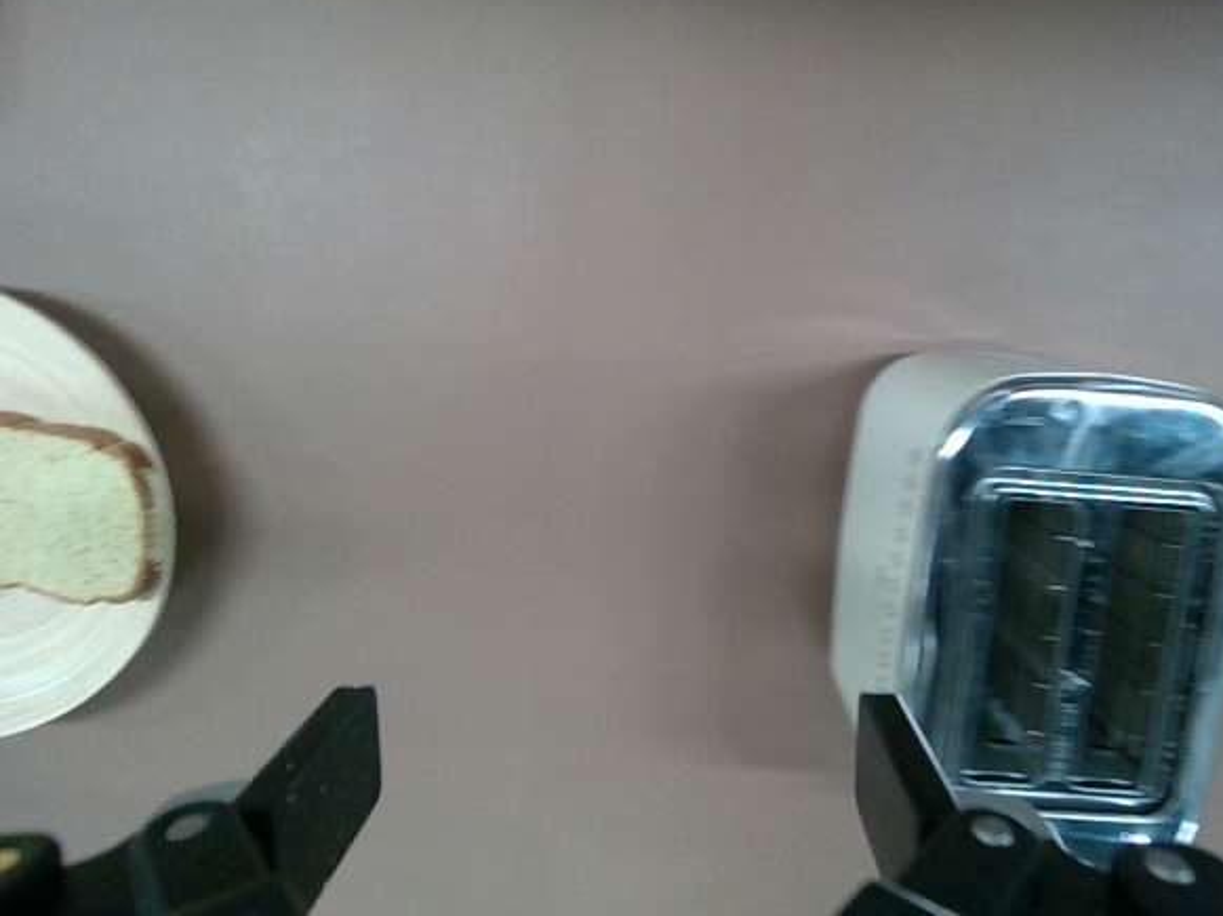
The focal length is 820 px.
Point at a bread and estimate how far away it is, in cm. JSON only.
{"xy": [76, 538], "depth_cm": 49.7}
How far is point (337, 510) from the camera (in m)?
0.546
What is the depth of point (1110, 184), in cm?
52.1
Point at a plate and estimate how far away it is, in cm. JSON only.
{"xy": [64, 651], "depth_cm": 53.4}
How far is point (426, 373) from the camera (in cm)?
53.3
